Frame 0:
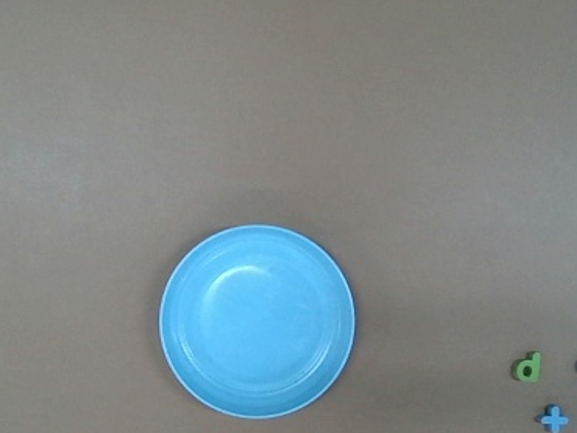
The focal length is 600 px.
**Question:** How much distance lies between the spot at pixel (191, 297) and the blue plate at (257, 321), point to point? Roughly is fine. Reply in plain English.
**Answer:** It's about 7 cm.

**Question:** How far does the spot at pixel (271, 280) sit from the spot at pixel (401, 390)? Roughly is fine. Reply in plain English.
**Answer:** About 18 cm apart.

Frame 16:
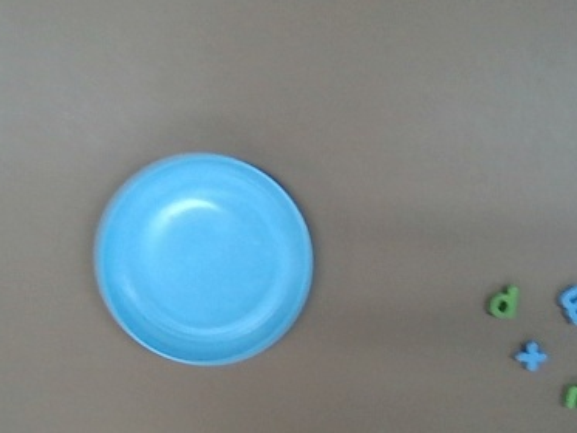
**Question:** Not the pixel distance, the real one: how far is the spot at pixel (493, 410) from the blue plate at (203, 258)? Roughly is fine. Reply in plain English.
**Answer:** The distance is about 34 cm.

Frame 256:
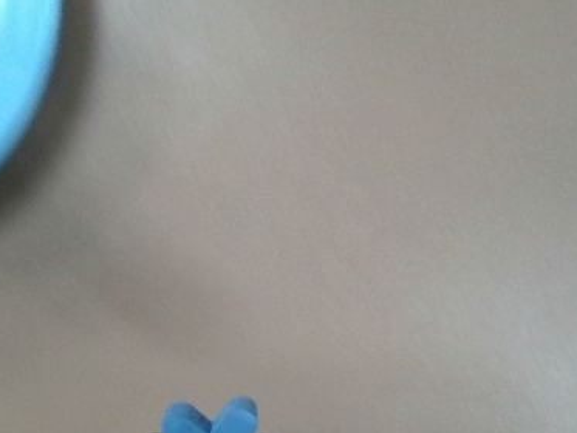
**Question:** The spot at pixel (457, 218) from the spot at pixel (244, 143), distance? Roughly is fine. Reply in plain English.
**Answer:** Just about 9 cm.

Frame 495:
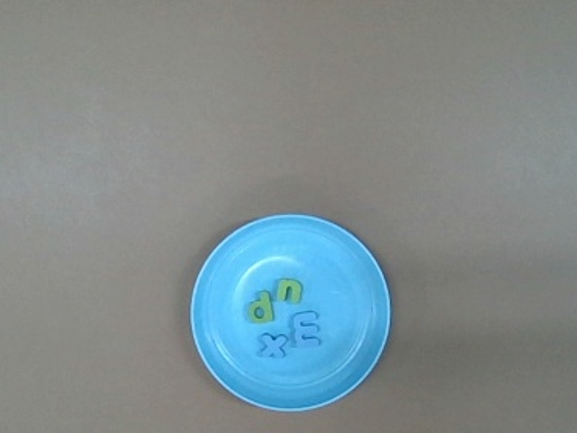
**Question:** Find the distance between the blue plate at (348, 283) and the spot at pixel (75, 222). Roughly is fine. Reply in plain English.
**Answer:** Around 29 cm.

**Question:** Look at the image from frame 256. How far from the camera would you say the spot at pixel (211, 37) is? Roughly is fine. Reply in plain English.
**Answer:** Looks like 25 cm.

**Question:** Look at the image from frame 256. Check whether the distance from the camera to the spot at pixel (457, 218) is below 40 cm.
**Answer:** Yes

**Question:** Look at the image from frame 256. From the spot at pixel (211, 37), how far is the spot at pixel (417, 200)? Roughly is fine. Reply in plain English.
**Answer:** About 11 cm apart.

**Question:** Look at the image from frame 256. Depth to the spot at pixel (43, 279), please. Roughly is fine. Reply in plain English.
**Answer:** Approximately 25 cm.

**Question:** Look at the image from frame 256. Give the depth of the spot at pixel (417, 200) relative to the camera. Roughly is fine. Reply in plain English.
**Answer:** 25 cm from the camera.

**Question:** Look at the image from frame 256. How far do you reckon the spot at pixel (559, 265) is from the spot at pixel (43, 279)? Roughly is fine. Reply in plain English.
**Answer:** About 22 cm, straight-line.

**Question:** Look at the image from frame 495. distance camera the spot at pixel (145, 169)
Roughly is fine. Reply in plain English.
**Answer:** Around 61 cm.

